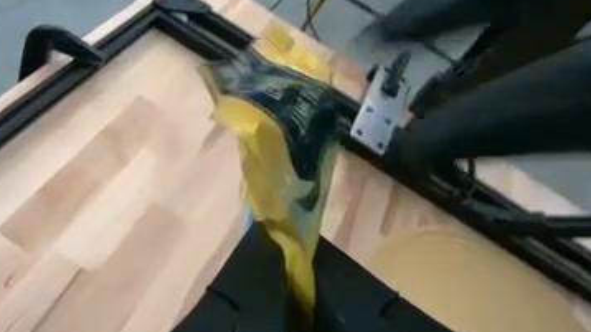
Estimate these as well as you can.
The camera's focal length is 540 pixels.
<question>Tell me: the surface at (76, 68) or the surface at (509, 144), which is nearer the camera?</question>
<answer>The surface at (509, 144).</answer>
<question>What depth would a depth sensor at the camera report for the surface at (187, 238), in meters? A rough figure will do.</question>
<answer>0.49 m.</answer>
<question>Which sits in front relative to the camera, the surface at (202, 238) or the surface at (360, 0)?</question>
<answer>The surface at (202, 238).</answer>
